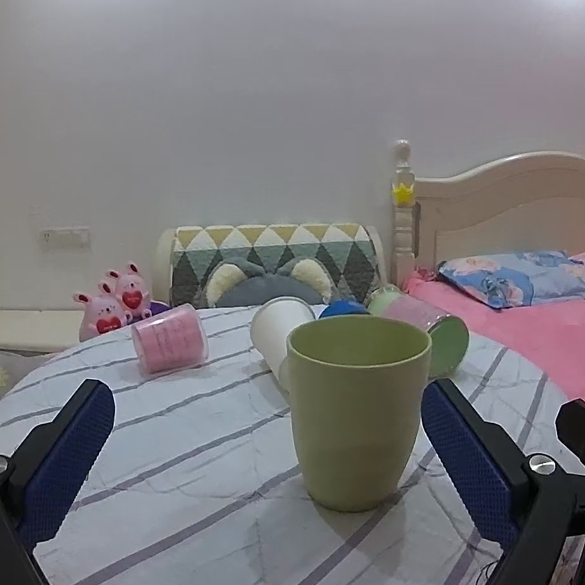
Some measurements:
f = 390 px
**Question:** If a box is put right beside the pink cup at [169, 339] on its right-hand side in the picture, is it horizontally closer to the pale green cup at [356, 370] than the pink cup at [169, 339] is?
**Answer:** Yes.

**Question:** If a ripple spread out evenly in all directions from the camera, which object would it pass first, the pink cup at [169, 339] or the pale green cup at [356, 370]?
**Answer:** The pale green cup.

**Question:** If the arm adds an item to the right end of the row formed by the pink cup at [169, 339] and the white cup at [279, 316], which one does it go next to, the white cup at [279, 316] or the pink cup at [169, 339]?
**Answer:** The white cup.

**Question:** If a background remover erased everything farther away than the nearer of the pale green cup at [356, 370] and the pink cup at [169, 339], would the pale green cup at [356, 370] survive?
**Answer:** Yes.

